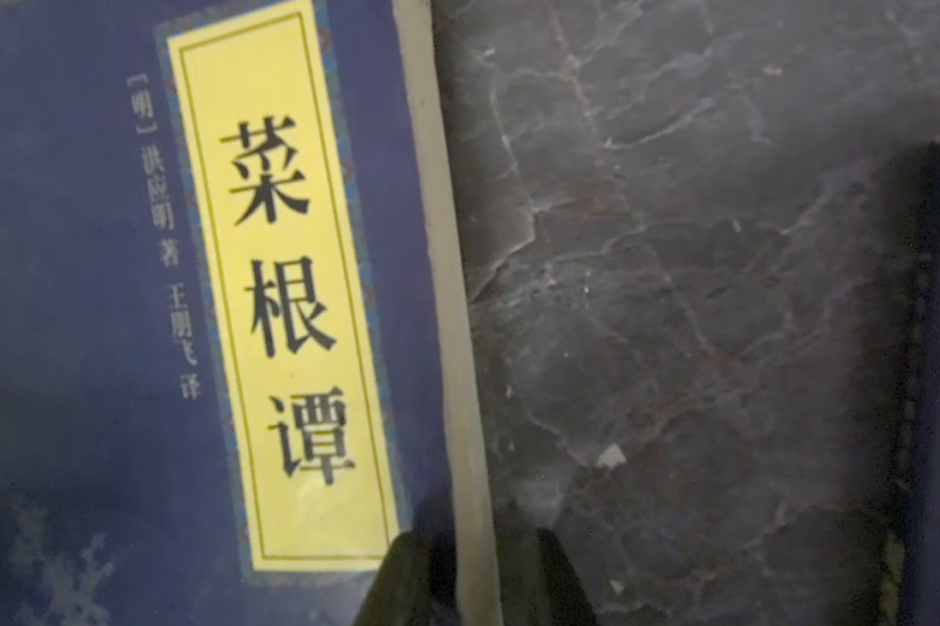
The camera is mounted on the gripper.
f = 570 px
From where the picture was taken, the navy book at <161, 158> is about 10 centimetres away.
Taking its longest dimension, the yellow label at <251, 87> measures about 9 centimetres.
